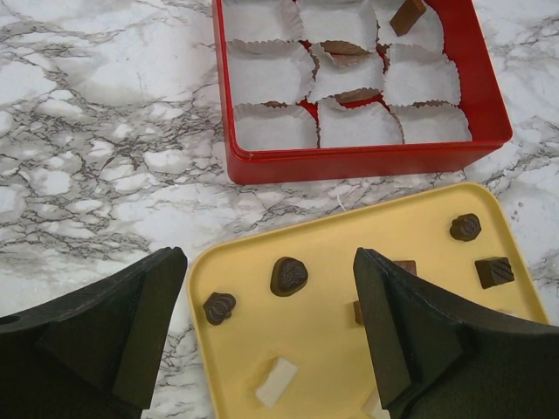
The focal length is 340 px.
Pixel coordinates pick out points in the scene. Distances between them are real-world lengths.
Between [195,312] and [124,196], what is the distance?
113 millimetres

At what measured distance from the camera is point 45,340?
2.54 inches

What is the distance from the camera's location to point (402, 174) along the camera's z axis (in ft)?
1.110

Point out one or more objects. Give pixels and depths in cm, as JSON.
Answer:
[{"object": "glossy red box", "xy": [349, 161], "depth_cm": 28.4}, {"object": "smooth yellow tray", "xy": [323, 319], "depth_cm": 28.9}]

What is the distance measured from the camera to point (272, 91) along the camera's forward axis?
330 mm

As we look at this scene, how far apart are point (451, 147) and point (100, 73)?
0.318 metres

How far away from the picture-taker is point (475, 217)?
1.061 feet

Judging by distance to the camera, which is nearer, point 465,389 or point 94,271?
point 465,389

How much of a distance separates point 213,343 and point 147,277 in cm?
17.6

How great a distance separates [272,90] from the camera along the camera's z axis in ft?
1.082

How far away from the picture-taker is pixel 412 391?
0.088 meters

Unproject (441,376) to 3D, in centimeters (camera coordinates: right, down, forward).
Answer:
(3.4, 3.5, 7.2)

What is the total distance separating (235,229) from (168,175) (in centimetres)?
7.5

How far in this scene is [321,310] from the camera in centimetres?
29.1

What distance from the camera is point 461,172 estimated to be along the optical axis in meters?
0.355

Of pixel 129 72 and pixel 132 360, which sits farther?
pixel 129 72

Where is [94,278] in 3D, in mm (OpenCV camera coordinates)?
(-148, 51, 267)

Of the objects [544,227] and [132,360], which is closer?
[132,360]
